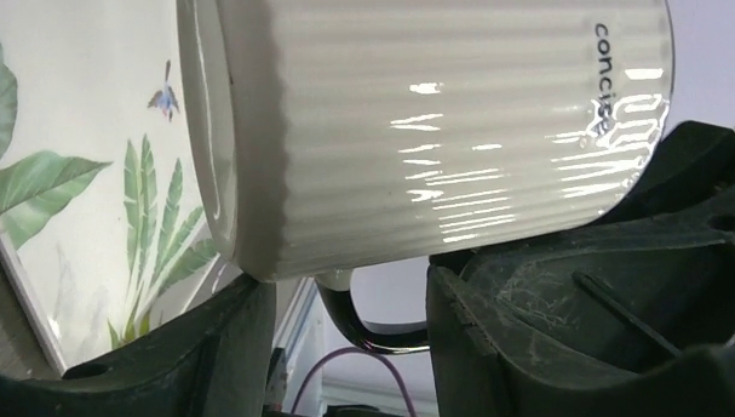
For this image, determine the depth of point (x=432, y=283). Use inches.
5.1 inches.
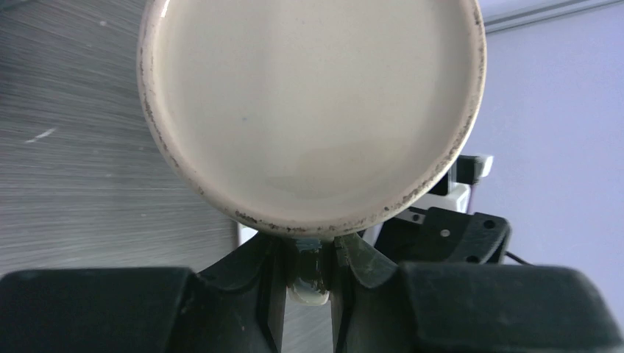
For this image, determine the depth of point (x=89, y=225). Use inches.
11.5 inches.
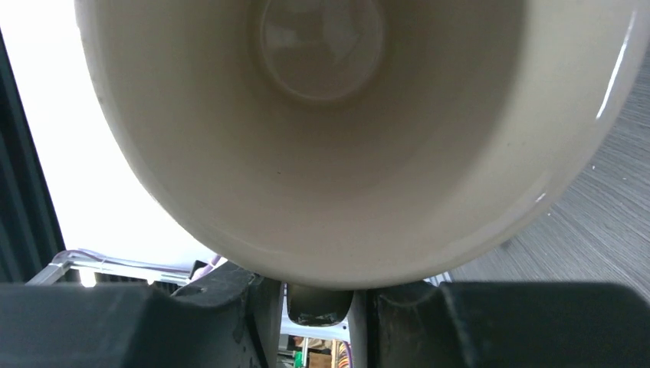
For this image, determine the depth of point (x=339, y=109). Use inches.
5.4 inches.
